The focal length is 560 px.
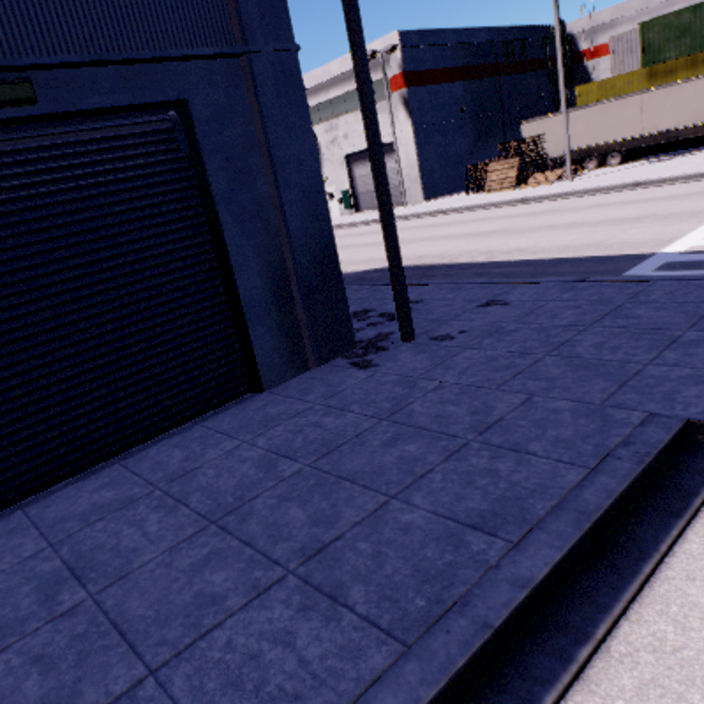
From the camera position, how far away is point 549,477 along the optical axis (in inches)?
206

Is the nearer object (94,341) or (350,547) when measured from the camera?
(350,547)

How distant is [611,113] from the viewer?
37.0 meters

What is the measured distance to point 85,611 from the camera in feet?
14.5

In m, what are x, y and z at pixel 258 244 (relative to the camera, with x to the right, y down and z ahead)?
(-1.50, -1.67, 8.69)

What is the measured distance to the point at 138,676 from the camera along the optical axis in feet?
12.2

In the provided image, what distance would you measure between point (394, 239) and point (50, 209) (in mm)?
5173

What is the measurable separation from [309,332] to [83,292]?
11.8 feet

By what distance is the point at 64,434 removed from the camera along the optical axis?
7152mm

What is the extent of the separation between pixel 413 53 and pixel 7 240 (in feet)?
124

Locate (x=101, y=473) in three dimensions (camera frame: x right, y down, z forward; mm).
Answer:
(-3265, 1577, 6958)

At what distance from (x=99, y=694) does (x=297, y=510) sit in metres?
2.25

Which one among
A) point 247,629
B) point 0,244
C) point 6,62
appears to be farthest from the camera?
point 0,244

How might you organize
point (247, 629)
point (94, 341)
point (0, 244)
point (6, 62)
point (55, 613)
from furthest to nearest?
point (94, 341)
point (0, 244)
point (6, 62)
point (55, 613)
point (247, 629)

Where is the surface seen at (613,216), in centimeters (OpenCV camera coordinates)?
(836, -443, 1961)

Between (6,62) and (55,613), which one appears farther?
(6,62)

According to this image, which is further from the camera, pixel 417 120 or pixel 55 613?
pixel 417 120

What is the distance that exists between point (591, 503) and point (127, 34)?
7505 mm

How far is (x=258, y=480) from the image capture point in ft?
19.9

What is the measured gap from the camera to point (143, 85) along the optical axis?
23.7 feet

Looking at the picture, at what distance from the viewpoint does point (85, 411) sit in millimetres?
7330

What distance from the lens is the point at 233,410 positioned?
8.27 meters

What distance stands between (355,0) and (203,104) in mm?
2742
